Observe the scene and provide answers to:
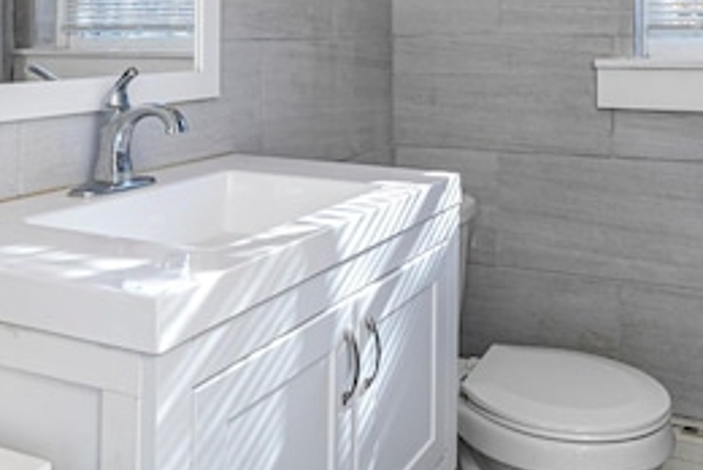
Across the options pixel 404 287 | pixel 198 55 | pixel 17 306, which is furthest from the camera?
pixel 198 55

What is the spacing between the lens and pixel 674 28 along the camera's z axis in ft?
7.15

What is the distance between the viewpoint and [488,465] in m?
1.99

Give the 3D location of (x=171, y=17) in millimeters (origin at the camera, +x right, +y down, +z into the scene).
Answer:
(-346, -424, 1700)

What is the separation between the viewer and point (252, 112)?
1.97 meters

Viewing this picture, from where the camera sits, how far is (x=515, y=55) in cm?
233

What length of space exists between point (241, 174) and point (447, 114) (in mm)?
923

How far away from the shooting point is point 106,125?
1519 millimetres

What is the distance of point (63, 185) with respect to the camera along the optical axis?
1513mm

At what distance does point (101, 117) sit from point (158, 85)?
0.15 metres

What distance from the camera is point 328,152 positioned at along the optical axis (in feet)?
7.38

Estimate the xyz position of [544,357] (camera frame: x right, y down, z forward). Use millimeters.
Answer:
(456, 280, 2119)

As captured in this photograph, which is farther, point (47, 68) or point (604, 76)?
point (604, 76)

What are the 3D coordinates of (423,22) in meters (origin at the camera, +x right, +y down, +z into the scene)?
(0.20, -0.60, 2.45)

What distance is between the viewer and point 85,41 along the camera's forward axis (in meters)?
1.53

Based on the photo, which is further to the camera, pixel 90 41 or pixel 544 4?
pixel 544 4

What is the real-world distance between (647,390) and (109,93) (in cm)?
125

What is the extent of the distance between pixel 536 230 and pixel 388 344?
3.42 feet

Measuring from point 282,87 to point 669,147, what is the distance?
0.97m

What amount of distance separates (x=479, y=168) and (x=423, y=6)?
485mm

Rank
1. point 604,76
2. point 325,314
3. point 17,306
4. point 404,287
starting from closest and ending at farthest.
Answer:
point 17,306 < point 325,314 < point 404,287 < point 604,76

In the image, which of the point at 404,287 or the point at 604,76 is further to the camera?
the point at 604,76

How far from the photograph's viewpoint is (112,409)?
3.11 ft
